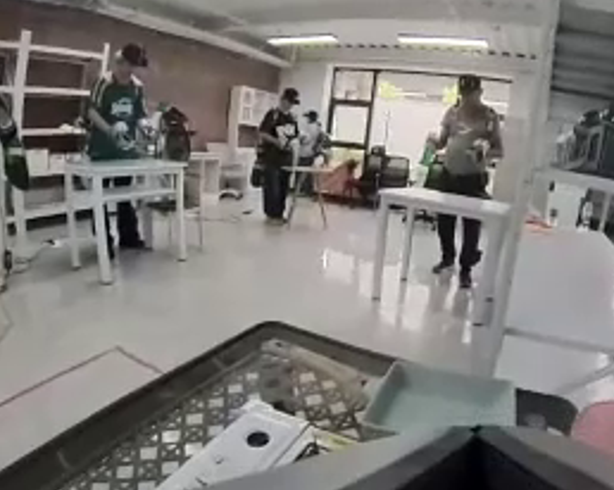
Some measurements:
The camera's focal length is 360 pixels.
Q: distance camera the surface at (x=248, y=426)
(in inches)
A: 14.9
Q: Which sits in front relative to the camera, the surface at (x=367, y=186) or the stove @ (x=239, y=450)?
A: stove @ (x=239, y=450)
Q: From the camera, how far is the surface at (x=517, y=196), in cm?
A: 68.6
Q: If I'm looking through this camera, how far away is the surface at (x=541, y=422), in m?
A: 0.418
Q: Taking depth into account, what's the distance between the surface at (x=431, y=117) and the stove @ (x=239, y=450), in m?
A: 4.795
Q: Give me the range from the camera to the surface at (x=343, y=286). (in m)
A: 2.733
